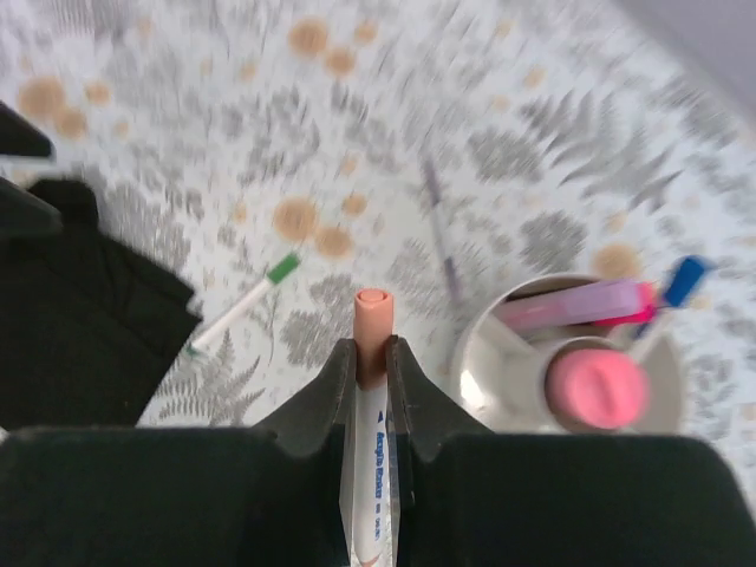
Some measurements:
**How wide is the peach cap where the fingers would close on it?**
Looks like 11 mm.

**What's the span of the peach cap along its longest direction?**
Somewhere around 30 mm.

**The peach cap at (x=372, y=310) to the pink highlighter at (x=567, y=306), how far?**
Estimated: 209 mm.

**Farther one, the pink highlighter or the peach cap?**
Probably the pink highlighter.

